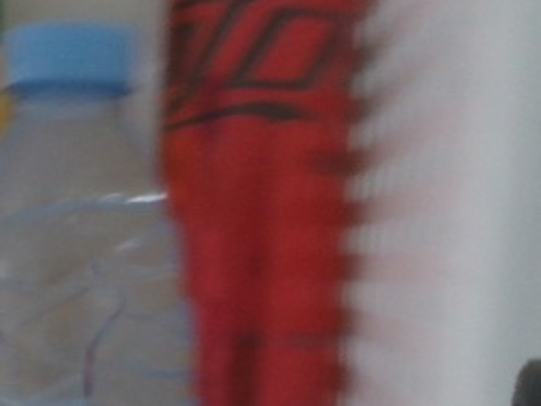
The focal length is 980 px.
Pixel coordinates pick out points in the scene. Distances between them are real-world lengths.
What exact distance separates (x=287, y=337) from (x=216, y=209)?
39 millimetres

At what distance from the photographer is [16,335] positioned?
0.220m

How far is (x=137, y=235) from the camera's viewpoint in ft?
0.747

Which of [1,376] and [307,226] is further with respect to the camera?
[307,226]

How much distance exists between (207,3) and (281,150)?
4.3 cm

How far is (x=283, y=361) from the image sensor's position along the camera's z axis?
26.0 centimetres

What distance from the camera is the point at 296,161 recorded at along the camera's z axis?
0.844 feet

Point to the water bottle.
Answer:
(64,322)

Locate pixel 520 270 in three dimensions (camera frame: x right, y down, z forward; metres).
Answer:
(0.076, 0.021, 0.313)

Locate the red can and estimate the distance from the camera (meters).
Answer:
(259, 148), 0.254 meters

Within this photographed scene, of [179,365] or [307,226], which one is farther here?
[307,226]

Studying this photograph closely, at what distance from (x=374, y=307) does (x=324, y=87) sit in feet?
0.256

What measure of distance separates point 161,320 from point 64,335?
0.023 meters

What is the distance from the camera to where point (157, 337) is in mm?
225

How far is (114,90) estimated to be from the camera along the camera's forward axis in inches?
9.13

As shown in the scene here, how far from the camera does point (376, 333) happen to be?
306mm

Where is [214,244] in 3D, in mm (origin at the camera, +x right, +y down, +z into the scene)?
(-15, 11, 254)

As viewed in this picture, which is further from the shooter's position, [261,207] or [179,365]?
[261,207]

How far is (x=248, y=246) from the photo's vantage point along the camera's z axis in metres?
0.255
